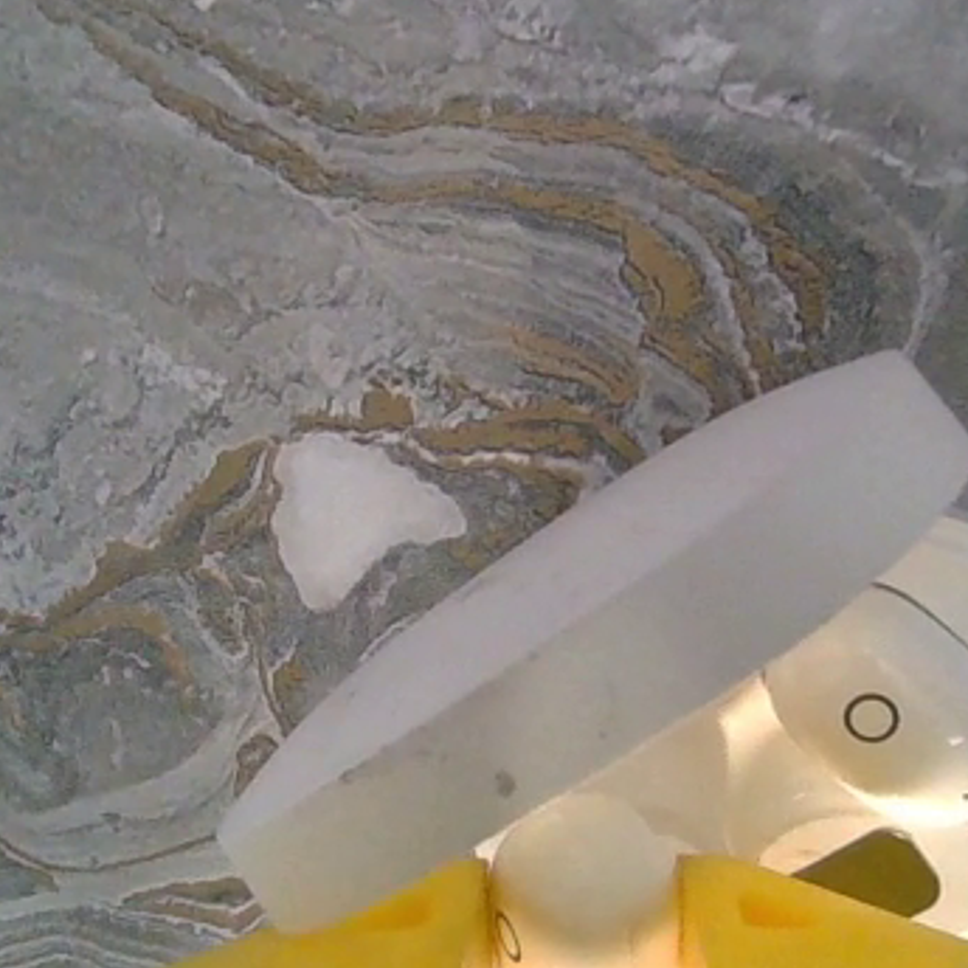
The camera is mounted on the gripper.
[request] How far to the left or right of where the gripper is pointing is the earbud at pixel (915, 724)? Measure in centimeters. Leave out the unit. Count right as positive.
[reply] +2.6
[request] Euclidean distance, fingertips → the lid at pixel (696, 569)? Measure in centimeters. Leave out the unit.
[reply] 4.8
